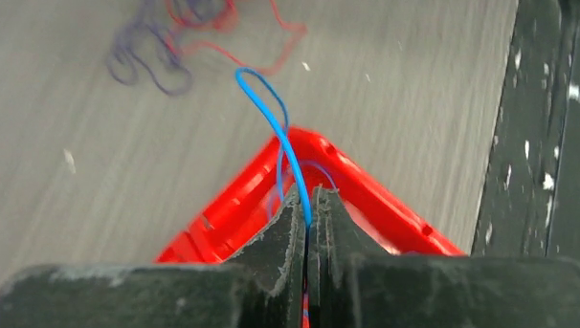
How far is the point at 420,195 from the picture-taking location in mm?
366

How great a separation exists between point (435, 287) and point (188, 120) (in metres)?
0.39

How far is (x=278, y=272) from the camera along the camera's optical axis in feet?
0.25

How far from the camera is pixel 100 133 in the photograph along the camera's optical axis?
0.41 m

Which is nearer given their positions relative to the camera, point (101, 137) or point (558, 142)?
point (558, 142)

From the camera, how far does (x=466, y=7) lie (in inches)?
16.19

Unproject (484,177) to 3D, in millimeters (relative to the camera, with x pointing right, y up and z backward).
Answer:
(178, -12, -366)

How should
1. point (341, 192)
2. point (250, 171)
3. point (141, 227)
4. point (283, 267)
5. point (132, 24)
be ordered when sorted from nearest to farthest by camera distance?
point (283, 267) → point (341, 192) → point (250, 171) → point (141, 227) → point (132, 24)

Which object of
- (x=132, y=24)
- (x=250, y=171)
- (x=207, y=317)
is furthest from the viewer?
(x=132, y=24)

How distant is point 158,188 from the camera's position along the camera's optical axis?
0.39m

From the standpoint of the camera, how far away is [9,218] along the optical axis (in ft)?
1.29

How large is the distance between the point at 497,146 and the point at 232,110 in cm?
25.3

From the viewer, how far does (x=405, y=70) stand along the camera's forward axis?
0.40m

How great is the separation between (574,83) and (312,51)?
26.0 cm

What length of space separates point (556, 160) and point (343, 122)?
0.657 feet

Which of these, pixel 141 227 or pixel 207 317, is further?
pixel 141 227

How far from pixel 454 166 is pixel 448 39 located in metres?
0.13

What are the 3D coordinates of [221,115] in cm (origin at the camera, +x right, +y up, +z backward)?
(-6.5, 4.7, -40.3)

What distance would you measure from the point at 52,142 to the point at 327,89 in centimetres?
26.8

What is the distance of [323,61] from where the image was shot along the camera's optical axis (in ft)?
1.34

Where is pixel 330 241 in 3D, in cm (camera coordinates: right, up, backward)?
(0.9, -1.7, -9.2)

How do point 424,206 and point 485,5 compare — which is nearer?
point 424,206

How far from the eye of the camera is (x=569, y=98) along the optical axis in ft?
1.22
